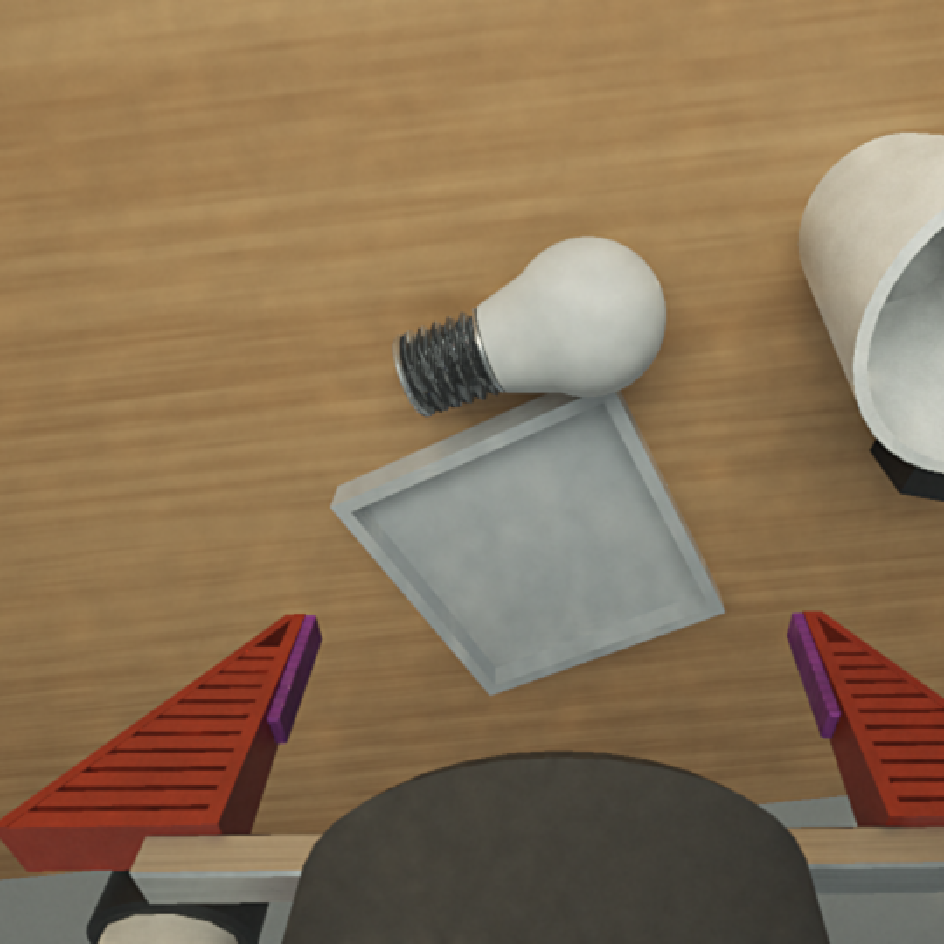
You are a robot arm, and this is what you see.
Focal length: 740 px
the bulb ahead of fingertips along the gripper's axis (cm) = 7.6
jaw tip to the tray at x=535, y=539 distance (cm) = 13.3
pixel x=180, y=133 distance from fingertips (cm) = 16.5
